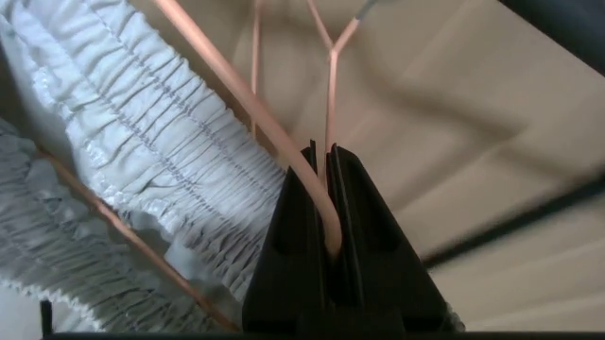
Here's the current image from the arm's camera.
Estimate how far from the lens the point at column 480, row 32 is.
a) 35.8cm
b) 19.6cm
a

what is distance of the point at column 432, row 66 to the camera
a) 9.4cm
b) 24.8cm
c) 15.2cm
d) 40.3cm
d

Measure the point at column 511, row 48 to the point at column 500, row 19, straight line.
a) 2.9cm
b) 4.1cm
b

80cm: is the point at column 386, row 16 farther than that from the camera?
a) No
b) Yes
a

